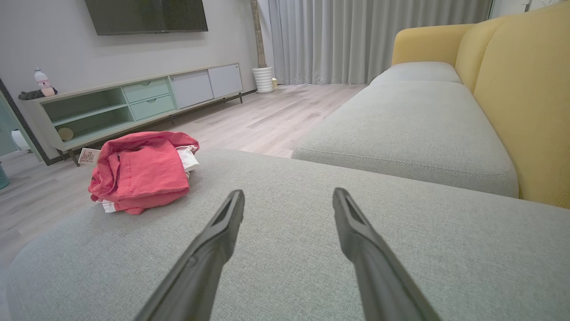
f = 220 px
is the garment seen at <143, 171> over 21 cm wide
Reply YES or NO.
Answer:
NO
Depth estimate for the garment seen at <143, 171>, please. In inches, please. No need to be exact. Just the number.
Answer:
15
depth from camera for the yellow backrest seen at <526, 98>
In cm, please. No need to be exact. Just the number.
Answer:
54
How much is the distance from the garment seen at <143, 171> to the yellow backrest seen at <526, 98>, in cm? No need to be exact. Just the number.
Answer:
92
